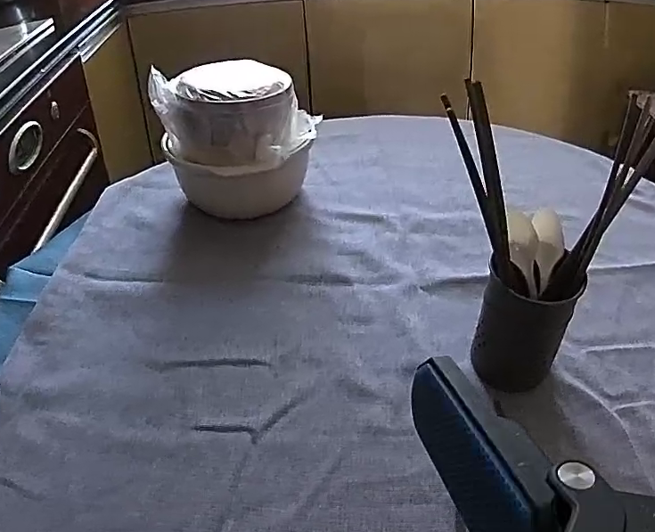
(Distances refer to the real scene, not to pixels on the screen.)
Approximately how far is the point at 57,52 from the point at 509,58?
109.9 centimetres

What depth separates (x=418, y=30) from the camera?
125.3cm

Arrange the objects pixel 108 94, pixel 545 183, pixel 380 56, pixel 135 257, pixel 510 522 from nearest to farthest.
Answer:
pixel 510 522 → pixel 135 257 → pixel 545 183 → pixel 108 94 → pixel 380 56

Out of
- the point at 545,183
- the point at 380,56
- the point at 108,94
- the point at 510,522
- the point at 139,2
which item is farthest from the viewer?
the point at 380,56

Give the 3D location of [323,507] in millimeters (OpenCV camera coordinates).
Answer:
(5, 170, 363)

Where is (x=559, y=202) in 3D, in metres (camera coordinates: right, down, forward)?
(0.304, -0.073, 0.664)

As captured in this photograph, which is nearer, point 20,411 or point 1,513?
point 1,513

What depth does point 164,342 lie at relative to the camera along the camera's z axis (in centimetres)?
48.3

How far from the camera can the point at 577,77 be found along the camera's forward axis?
1.36 metres

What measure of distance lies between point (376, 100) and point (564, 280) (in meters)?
1.03

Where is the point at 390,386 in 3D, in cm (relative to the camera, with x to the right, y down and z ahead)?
(5.5, 10.0, 45.1)

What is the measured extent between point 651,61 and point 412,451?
58.65 inches

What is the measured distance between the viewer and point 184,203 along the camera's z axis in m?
0.67

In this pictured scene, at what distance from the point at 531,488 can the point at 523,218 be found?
36.7cm

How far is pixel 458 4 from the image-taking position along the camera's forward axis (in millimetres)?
1223

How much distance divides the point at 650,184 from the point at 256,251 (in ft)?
1.89

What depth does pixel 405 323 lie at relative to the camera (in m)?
0.51

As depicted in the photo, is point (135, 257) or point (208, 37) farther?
point (208, 37)

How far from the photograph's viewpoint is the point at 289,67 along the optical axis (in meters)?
1.27

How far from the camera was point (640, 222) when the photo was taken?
628mm

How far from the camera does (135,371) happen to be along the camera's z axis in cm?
45.5

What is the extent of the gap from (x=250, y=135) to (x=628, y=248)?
463 millimetres

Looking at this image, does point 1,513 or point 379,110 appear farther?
point 379,110
